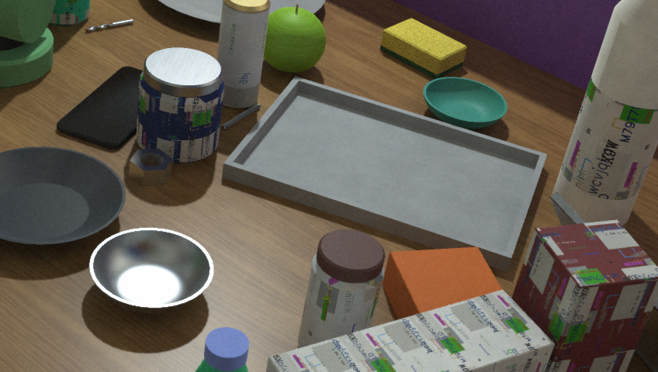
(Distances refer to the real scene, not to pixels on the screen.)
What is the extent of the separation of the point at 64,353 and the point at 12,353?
0.04 m

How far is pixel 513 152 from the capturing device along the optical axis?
127.2 cm

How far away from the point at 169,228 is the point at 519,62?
0.62 m

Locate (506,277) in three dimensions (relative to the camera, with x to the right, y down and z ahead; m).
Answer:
(0.178, 0.092, 1.097)

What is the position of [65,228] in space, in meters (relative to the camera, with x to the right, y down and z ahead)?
(-0.253, 0.041, 1.049)

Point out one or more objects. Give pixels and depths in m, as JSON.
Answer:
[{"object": "nut", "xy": [150, 167], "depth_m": 1.123}, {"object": "plate", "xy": [56, 195], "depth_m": 1.088}]

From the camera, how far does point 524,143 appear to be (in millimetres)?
1314

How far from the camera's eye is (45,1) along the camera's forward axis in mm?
1245

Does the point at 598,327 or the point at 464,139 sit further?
the point at 464,139

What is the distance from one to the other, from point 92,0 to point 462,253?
2.192 feet

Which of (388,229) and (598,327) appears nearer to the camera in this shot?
(598,327)

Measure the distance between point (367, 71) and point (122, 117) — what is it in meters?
0.34

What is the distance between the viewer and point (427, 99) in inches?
51.68

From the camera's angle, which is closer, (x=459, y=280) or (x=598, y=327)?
(x=598, y=327)

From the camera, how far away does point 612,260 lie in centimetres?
79.0

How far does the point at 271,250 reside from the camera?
1.08m

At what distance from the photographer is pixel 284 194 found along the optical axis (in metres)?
1.15

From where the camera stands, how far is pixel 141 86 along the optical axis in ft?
3.74
